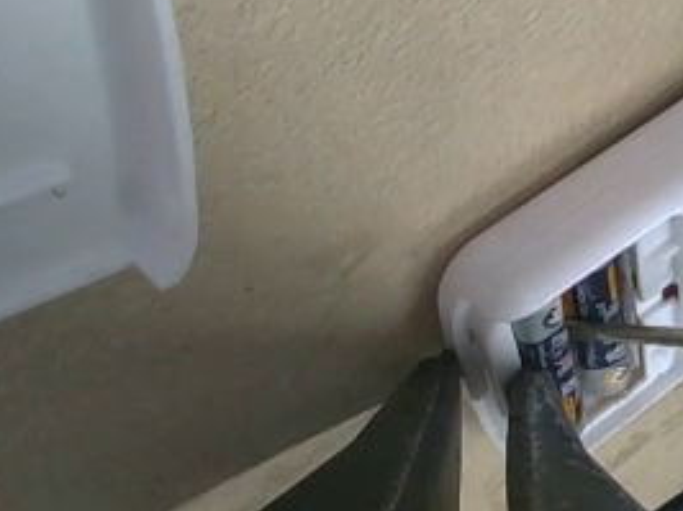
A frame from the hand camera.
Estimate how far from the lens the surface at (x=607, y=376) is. 0.157 m
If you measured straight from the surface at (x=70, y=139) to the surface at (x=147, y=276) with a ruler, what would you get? 0.022 m
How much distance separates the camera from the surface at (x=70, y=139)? 0.093 m
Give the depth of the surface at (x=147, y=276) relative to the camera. 0.111 m
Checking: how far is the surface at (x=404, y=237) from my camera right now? 0.131 m
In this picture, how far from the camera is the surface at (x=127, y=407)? 0.123 m
